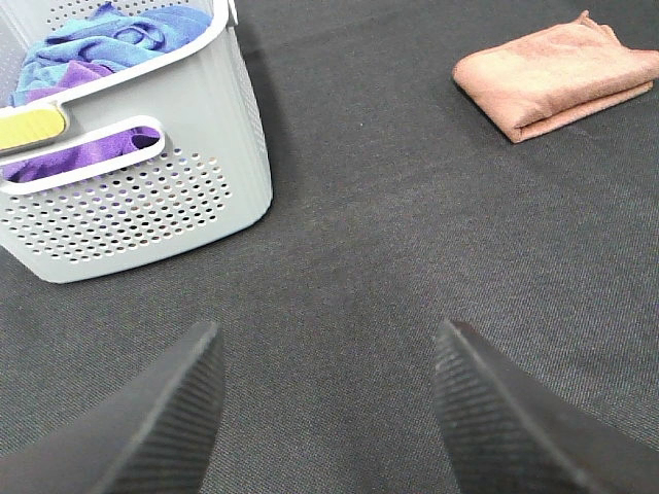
### Give me the range from the camera to the basket at (154, 195). A rough figure will do. Spell it out.
forty centimetres

### Give me the range from the camera to the towel at (556, 74). A rough figure will do. Spell it out.
fifty-two centimetres

### Give me the range from the camera to the spot at pixel (68, 97). A rough figure will do. Spell it out.
thirty-two centimetres

